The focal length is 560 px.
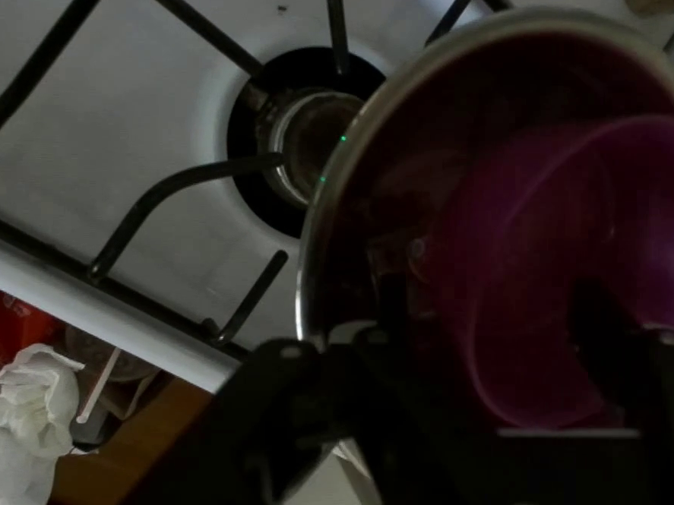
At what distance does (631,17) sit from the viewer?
310mm

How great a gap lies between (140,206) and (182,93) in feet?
0.233

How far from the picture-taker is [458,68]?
0.166m

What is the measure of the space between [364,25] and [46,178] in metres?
0.168

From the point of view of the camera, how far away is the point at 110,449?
1246 millimetres

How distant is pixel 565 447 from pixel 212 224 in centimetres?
22.6

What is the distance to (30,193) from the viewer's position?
0.254m

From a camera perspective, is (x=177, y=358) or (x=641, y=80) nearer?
(x=641, y=80)

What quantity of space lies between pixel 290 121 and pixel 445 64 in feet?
0.420

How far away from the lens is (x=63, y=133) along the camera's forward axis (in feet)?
0.840

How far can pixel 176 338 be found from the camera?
0.269 m

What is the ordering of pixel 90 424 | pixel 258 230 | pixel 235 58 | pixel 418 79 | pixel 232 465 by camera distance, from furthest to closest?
pixel 90 424 > pixel 258 230 > pixel 235 58 > pixel 418 79 > pixel 232 465

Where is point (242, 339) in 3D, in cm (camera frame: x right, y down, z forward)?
(-4.8, 4.4, 28.9)

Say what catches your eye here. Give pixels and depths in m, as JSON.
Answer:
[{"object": "metal bowl", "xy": [556, 19], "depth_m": 0.164}, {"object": "purple bowl", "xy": [564, 229], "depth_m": 0.216}, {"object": "burner", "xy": [314, 143], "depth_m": 0.278}]

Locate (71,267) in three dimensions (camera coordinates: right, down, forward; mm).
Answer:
(-114, 6, 252)

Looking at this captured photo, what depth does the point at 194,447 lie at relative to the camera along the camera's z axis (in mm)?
92

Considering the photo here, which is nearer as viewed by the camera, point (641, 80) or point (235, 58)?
point (641, 80)

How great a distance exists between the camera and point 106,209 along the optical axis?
0.268 m
